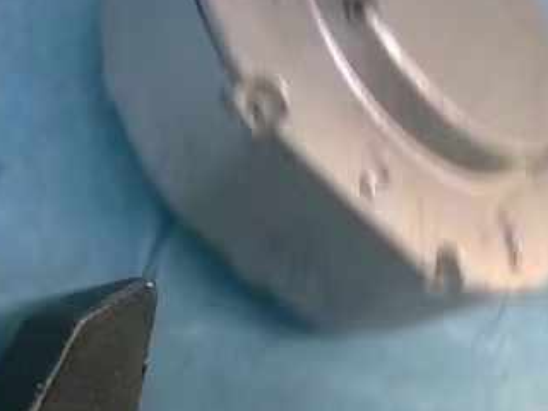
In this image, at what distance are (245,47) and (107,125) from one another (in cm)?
3.6

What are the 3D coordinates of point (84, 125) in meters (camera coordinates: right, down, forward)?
(-0.030, -0.013, 0.111)

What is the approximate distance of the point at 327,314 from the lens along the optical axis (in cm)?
11.0

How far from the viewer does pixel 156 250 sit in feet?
0.36

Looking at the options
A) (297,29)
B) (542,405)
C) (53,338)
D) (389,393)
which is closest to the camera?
(53,338)

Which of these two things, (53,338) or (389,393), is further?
(389,393)

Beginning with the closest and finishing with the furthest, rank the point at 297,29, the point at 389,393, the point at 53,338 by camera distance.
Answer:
1. the point at 53,338
2. the point at 297,29
3. the point at 389,393

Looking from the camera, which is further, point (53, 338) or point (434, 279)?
point (434, 279)

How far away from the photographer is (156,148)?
9.7 cm

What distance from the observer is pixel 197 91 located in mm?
90

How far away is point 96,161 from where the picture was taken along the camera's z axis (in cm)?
11.0

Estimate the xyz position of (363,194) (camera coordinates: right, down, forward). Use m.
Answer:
(0.012, -0.001, 0.089)

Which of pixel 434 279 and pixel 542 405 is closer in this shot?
pixel 434 279

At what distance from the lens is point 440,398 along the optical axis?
0.13m

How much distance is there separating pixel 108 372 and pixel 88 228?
30 millimetres

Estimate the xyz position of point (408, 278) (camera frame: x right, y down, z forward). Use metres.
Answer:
(0.019, 0.011, 0.096)

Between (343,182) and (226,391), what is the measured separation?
0.04 metres

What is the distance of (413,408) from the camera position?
0.13 metres

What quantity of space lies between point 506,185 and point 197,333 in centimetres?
5.6

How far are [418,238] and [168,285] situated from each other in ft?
0.14

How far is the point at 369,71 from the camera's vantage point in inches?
3.86

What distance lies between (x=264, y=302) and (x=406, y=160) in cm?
3.7

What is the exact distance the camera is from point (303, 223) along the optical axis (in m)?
0.09
